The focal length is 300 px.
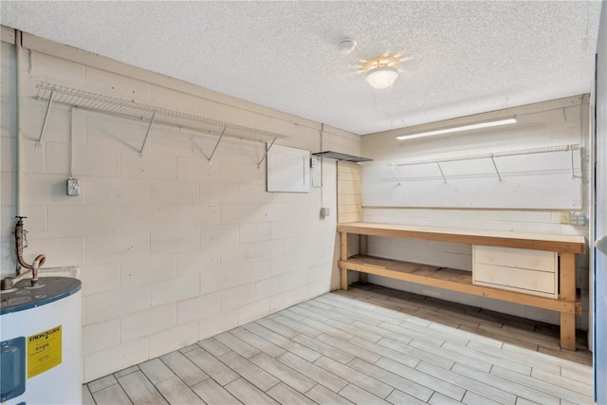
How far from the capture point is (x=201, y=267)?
278cm

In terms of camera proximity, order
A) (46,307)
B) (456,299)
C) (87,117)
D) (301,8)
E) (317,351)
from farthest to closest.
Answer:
(456,299) → (317,351) → (87,117) → (301,8) → (46,307)

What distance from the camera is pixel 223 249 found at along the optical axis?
9.70 feet

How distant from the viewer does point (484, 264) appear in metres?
3.01

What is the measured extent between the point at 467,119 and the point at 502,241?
5.53 feet

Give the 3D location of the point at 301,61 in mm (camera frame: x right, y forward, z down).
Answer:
(-18, 2293, -1089)

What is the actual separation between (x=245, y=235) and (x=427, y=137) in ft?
9.13

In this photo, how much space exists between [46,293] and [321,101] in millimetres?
2731

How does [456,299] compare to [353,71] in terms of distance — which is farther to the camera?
[456,299]

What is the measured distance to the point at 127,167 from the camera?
234cm

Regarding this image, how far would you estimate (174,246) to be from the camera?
2.60m

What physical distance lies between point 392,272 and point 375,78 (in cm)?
239

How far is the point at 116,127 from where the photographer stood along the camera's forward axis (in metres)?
2.29

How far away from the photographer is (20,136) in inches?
74.2

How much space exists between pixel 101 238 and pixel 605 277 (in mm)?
2772

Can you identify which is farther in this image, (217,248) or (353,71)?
(217,248)

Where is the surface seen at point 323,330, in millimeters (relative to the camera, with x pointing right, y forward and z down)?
(205, 2992, 1287)

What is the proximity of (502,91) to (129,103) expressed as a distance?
329 cm

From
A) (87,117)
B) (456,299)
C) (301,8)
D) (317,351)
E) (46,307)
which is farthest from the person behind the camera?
(456,299)

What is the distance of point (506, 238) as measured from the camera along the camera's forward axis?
2818 mm

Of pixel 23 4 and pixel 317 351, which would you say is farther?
pixel 317 351

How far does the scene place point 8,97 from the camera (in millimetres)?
1872

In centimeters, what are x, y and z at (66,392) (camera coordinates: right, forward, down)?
(-120, 151, 96)
